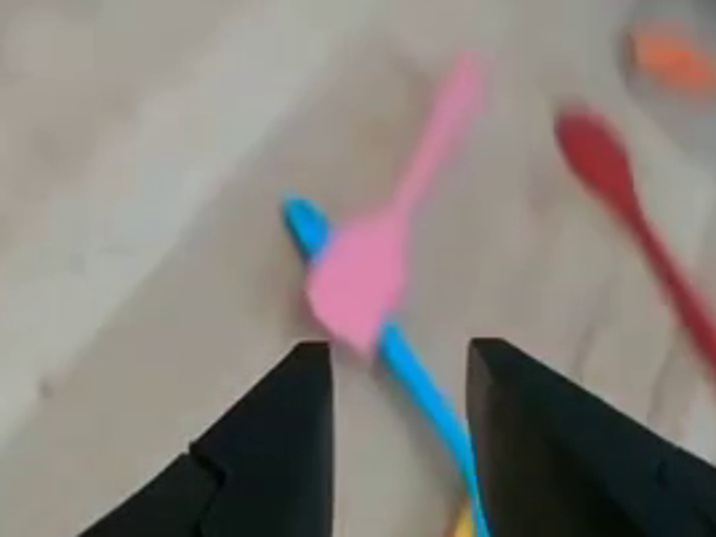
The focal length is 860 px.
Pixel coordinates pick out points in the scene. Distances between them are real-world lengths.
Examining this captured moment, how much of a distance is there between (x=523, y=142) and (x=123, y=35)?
0.22 m

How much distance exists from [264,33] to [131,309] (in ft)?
0.52

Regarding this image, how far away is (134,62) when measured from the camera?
363 millimetres

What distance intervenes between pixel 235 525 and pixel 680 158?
515mm

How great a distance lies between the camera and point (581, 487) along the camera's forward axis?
0.07 meters

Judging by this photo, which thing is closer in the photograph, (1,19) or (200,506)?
(200,506)

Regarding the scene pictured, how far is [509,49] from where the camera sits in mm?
489

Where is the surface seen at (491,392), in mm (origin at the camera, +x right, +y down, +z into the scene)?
(14, 13, 94)

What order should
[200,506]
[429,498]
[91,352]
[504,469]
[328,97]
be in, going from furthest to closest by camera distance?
1. [328,97]
2. [429,498]
3. [91,352]
4. [504,469]
5. [200,506]

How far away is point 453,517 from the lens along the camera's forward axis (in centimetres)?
36.3

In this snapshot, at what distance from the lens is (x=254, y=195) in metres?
0.37

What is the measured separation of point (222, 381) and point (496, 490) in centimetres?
24.8

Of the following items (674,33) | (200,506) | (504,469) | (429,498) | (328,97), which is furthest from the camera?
(674,33)

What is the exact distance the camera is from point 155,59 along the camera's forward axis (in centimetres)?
36.9

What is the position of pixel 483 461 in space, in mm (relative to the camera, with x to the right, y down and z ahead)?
(14, 22, 101)

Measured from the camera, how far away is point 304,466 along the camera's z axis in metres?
0.07

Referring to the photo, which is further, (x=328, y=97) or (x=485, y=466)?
(x=328, y=97)

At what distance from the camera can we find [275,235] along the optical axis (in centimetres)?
36.8

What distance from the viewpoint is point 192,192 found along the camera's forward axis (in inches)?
13.99

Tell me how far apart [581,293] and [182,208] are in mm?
212

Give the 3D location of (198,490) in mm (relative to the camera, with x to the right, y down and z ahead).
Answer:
(-13, 17, 68)

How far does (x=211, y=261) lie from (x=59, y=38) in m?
0.11
